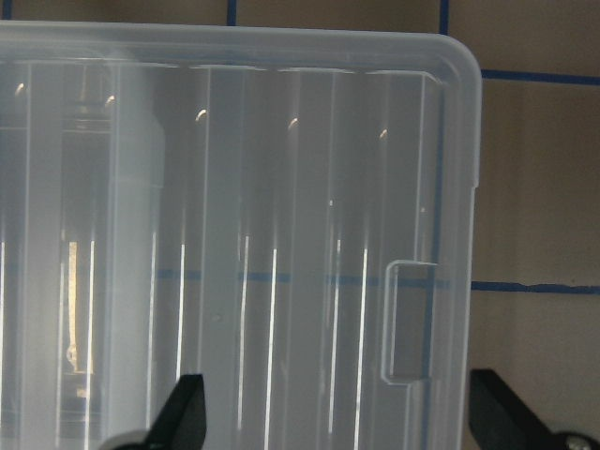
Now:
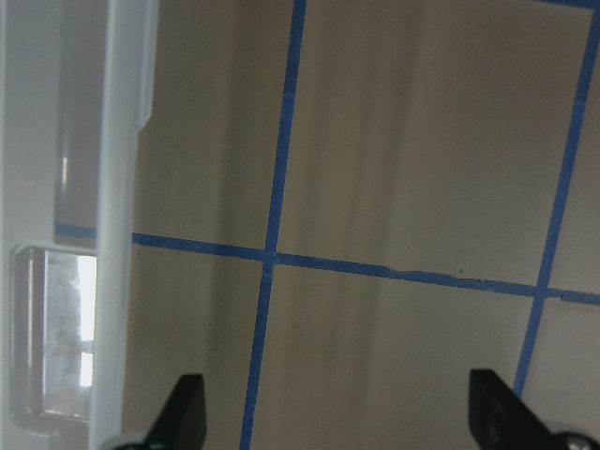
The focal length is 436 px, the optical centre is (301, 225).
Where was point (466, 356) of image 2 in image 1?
[585, 348]
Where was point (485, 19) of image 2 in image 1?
[565, 101]
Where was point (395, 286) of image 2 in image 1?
[526, 297]
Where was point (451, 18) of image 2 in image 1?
[542, 102]
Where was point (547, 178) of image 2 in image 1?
out of view
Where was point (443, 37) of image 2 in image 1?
[539, 116]
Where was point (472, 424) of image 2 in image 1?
on the gripper
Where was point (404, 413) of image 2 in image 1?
[543, 400]
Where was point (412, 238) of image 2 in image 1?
[534, 259]
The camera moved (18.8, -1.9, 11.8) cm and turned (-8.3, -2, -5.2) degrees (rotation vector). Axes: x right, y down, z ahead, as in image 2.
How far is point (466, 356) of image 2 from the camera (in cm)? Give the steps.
Same point in image 1: (585, 348)
Lens distortion: small
Without the rotation = (585, 348) rotated by (8.3, 2, 5.2) degrees = (588, 309)
Shift in x = 588 - 466 = 122 px
Pixels from centre = 588 - 301 = 287 px
Depth = (focal length * move right - pixels from centre * move ahead) / shift = (436 * 18.8 - 287 * 11.8) / 122 = (8196.8 - 3386.6) / 122 = 4810.2 / 122 = 39.4 cm
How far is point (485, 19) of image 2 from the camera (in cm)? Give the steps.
Same point in image 1: (565, 101)
Lens distortion: small
Without the rotation = (565, 101) rotated by (8.3, 2, 5.2) degrees = (614, 53)
Shift in x = 614 - 485 = 129 px
Pixels from centre = 614 - 301 = 313 px
Depth = (focal length * move right - pixels from centre * move ahead) / shift = (436 * 18.8 - 313 * 11.8) / 129 = (8196.8 - 3693.4) / 129 = 4503.4 / 129 = 34.9 cm
